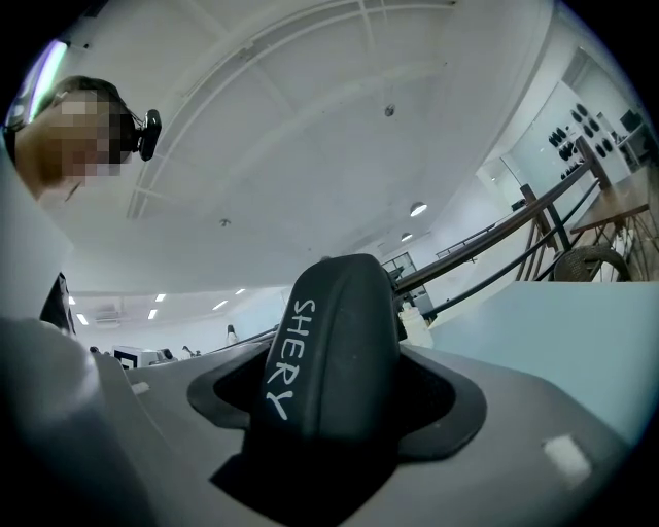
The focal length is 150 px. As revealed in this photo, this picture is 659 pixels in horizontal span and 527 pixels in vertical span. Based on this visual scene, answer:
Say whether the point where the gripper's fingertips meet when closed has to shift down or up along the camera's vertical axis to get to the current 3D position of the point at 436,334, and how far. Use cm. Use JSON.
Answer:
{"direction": "down", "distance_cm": 23.8}

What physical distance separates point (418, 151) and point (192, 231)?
5.703m

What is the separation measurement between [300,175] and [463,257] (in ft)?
10.724

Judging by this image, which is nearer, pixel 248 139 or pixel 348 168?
pixel 248 139

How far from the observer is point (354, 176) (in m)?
3.618

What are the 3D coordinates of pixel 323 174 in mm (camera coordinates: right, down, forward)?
(-102, -2083, 3223)

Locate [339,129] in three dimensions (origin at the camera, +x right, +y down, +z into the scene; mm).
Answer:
(200, -2515, 2303)

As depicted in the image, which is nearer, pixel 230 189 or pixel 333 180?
pixel 230 189

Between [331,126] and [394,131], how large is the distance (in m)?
1.524

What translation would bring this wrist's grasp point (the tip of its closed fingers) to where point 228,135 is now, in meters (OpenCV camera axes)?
(-1.459, -1.972, 1.529)

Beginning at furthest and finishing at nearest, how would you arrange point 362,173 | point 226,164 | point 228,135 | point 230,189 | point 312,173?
point 362,173 > point 312,173 > point 230,189 > point 226,164 > point 228,135

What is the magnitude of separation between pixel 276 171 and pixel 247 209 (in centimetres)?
107.0

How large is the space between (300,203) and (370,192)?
2.212 metres

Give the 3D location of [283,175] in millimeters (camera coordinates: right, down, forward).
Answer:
(-899, -1832, 2812)

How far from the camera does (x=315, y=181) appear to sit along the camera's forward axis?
3.319 m

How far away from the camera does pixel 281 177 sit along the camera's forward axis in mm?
2838

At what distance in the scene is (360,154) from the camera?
3039 mm

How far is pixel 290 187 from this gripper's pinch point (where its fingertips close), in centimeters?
366.3

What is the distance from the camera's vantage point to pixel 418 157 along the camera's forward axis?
3.505 m

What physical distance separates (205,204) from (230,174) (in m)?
0.788

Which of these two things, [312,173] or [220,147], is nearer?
[220,147]

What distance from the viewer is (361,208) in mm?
5035

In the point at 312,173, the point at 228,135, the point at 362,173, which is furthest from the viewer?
the point at 362,173

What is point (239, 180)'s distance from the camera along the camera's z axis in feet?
7.950

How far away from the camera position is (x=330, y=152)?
2742 millimetres

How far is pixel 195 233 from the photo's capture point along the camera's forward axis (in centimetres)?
250.6

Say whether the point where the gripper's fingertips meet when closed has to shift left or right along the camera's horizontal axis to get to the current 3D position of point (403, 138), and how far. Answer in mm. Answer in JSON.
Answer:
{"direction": "right", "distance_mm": 1750}
